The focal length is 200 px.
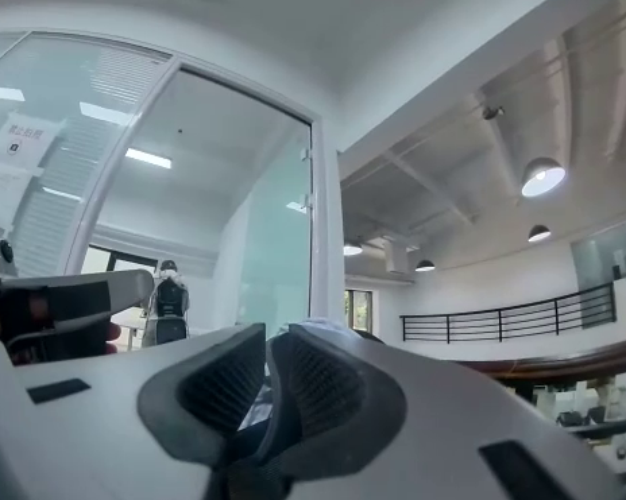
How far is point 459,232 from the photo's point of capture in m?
5.20

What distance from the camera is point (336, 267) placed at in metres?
0.95

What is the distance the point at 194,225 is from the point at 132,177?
4.603 ft

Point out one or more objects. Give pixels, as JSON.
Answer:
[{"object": "clothing", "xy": [258, 413]}]

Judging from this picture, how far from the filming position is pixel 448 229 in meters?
5.46

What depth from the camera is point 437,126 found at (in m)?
2.39

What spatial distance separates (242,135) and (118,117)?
211.1cm

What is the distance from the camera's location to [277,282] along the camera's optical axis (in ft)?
3.75

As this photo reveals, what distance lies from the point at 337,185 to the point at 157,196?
3.24 meters

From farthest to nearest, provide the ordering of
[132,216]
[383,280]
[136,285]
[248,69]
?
[383,280]
[132,216]
[248,69]
[136,285]

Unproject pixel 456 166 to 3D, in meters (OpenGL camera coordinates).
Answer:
(2.669, 1.430, -3.209)

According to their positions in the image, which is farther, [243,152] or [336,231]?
[243,152]

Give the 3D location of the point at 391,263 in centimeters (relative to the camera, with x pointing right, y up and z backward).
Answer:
(144.0, -26.1, -369.5)

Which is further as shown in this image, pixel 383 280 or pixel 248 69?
pixel 383 280

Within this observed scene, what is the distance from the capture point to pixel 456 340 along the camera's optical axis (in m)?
5.06

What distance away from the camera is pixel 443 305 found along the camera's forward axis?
5504 millimetres

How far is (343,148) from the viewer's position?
1.18 m

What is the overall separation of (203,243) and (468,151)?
478.6cm
